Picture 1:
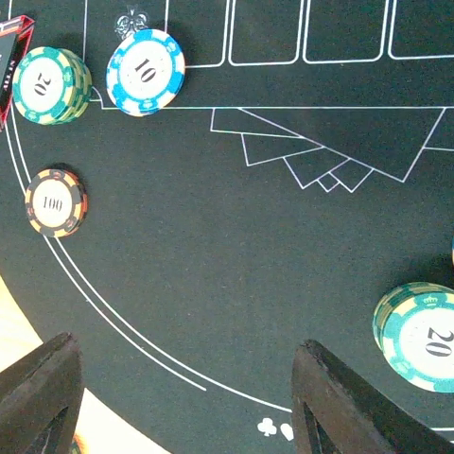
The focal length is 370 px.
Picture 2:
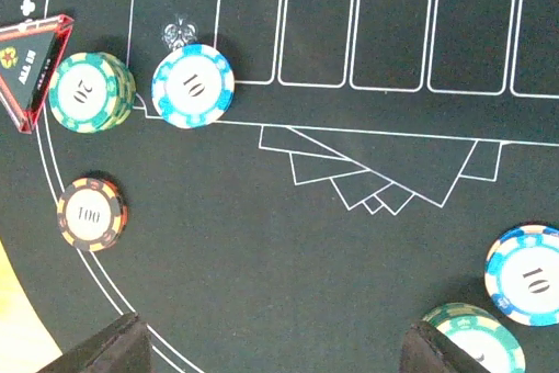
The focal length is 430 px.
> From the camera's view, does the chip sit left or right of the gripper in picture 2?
Left.
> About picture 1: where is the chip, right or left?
Left.
